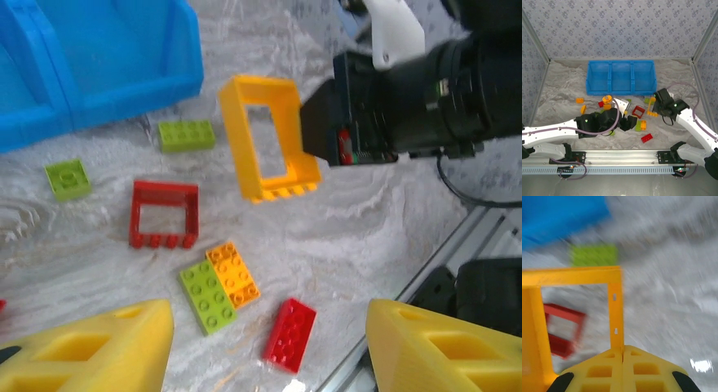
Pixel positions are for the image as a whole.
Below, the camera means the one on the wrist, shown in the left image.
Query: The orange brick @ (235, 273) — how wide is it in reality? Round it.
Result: Approx. 3 centimeters
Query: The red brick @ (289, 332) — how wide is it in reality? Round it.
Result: Approx. 4 centimeters
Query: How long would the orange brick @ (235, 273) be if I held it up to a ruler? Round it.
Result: Approx. 6 centimeters
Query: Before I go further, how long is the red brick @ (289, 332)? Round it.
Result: Approx. 6 centimeters
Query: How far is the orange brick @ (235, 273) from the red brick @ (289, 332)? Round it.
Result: Approx. 8 centimeters
